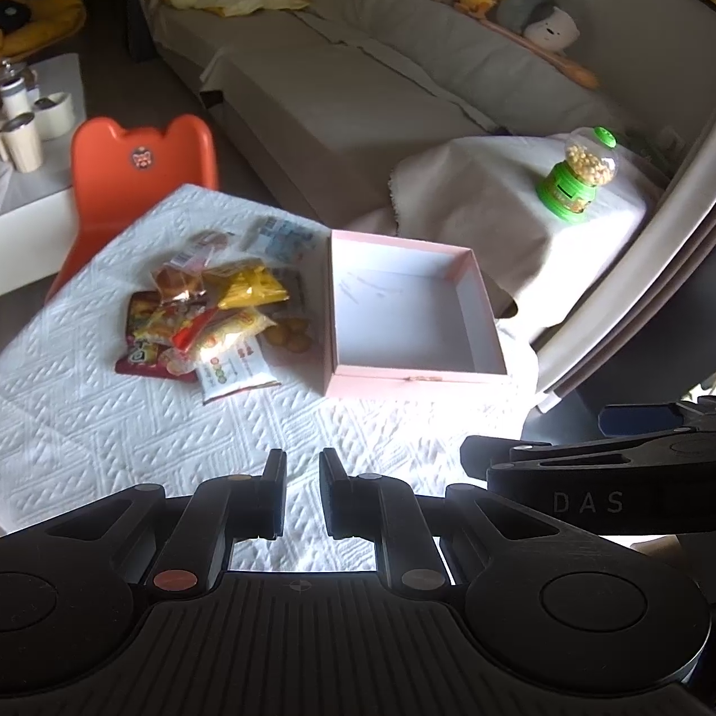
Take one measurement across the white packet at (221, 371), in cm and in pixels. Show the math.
Actual size ≈ 7.3 cm
Opposite edges: (198, 378), (264, 361)
Size in the image = √((264 - 198)² + (378 - 361)²) = 68 px
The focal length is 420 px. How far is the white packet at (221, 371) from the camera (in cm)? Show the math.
Distance = focal length · actual size / size in the image = 420 · 7.3 / 68 = 45.1 cm
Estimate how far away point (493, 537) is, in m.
0.068
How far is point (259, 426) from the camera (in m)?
0.424
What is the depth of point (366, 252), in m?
0.521
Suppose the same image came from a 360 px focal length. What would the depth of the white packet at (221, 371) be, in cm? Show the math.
Distance = focal length · actual size / size in the image = 360 · 7.3 / 68 = 38.6 cm
